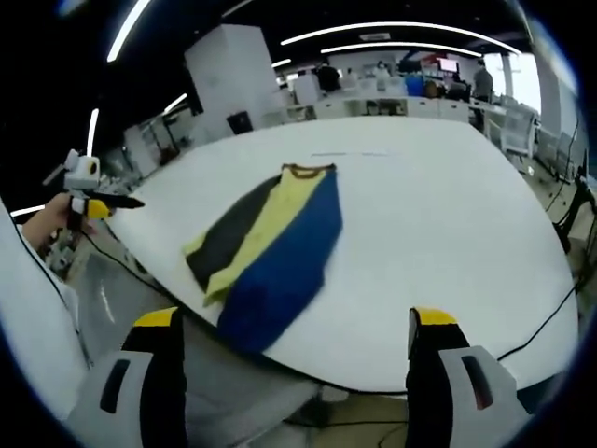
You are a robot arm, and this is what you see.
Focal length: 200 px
How much distance separates the camera from the spot at x=408, y=288, in metres?
=> 0.21 m or so.
From this vantage point, how far off is the spot at x=218, y=125, in metres?
=> Around 2.99 m.
I'd like the distance from the camera to the spot at x=240, y=87. I need it in metres.
=> Approximately 2.38 m.
Compute the depth difference, the spot at x=148, y=147 minus the spot at x=207, y=194. I need it in metres.
=> The spot at x=148, y=147 sits 4.23 m further back.
please estimate depth for the spot at x=208, y=136
I need it in metres.
=> It's 3.25 m away.
Judge whether the spot at x=313, y=132 lies more than 0.43 m away from the camera.
=> Yes
